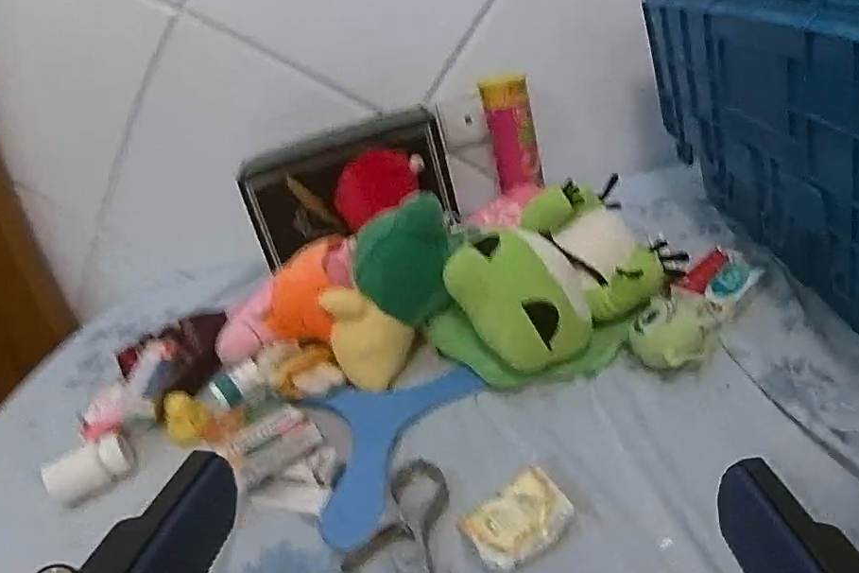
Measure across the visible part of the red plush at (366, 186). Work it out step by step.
True span ≈ 11.8 cm
Opposite edges: (335, 207), (414, 157)
Span in the image = √((414 - 335)² + (207 - 157)²) = 93 px
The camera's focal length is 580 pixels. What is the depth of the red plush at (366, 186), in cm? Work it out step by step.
Depth = focal length · true span / span in the image = 580 · 11.8 / 93 = 73.6 cm
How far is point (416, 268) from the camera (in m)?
0.53
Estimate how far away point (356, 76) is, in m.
0.82
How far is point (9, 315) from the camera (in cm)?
81.9
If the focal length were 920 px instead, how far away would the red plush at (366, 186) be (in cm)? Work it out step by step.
Depth = focal length · true span / span in the image = 920 · 11.8 / 93 = 116.7 cm
